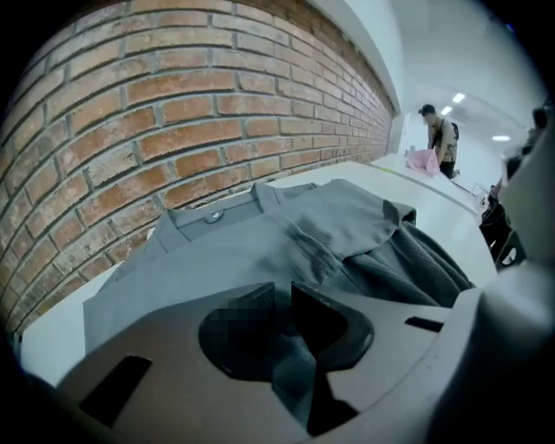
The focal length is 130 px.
Answer this for the image: point (x=164, y=257) closer to the camera than point (x=310, y=136)? True or false?
true
Tell me how far into the scene the grey cloth near (x=259, y=251) sits, measured from the camera.
I'd say 14.1 cm.
Could you work out the distance between point (x=225, y=283) and the grey cloth near (x=259, y=251)?
I get 4.9 cm.
Camera distance of point (x=225, y=183)?
32.5 cm from the camera.
Range to point (x=225, y=283)?
It's about 11.3 cm away.
Depth-wise, which is further back, point (x=214, y=258) or point (x=258, y=186)?
Point (x=258, y=186), by depth.
